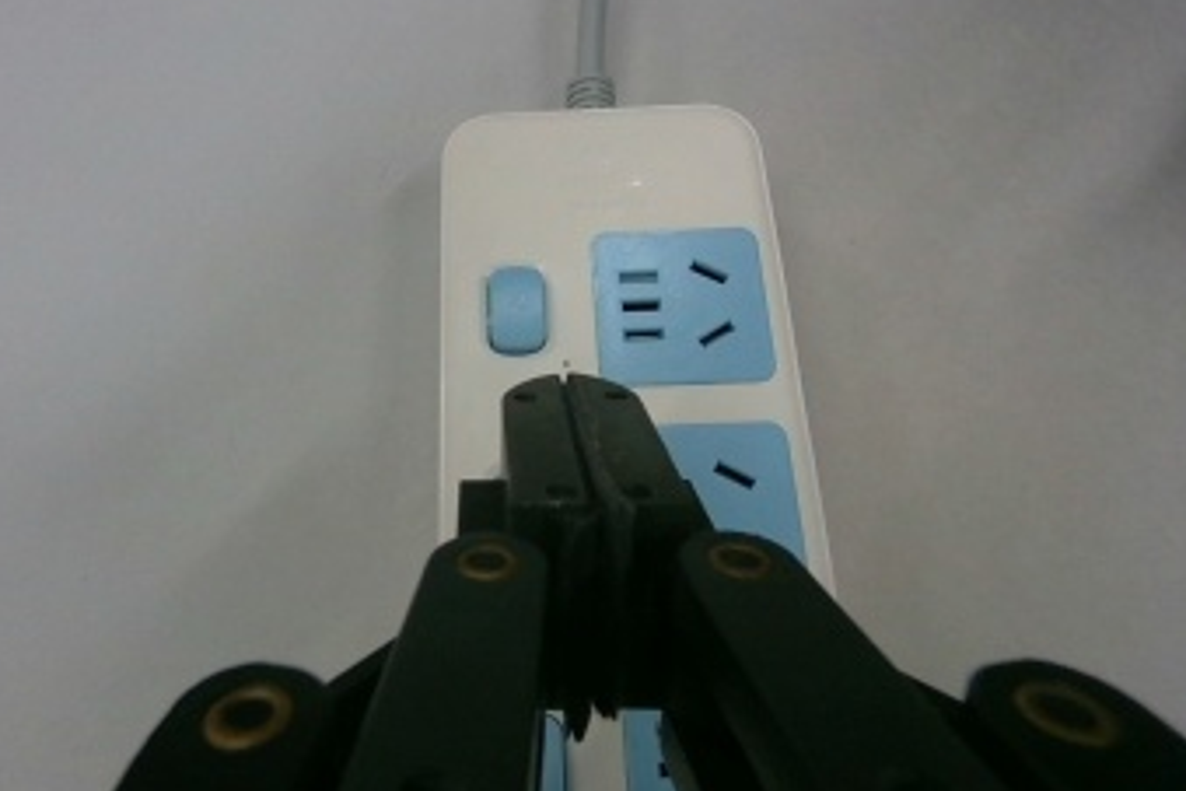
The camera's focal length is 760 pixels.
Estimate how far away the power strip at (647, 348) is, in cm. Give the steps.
Actual size ≈ 6.8 cm
Edges: (442, 348), (792, 348)
Size in the image = 792 − 442 = 350 px
Depth = focal length × actual size / size in the image = 760 × 6.8 / 350 = 14.8 cm
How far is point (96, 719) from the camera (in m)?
0.15
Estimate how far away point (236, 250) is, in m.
0.19
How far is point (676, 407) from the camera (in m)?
0.14
